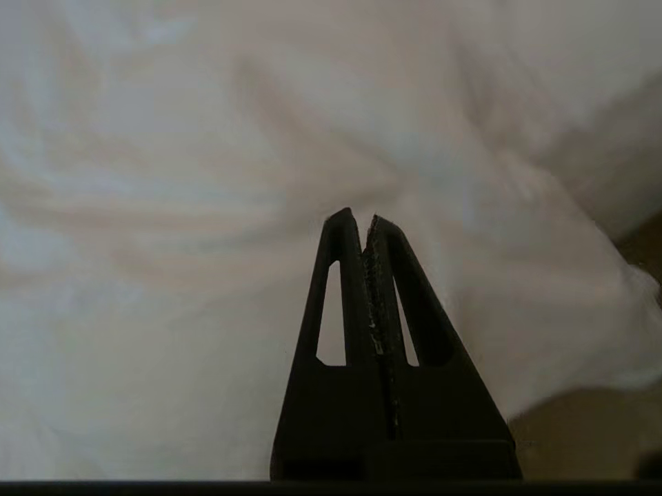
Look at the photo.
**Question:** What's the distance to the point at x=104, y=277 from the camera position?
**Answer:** ~10.6 in

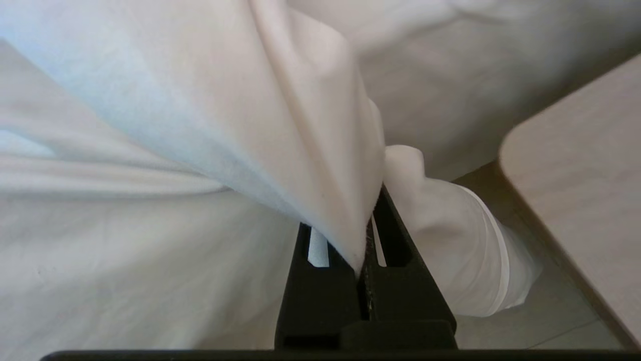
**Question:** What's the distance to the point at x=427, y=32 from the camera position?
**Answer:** ~6.5 in

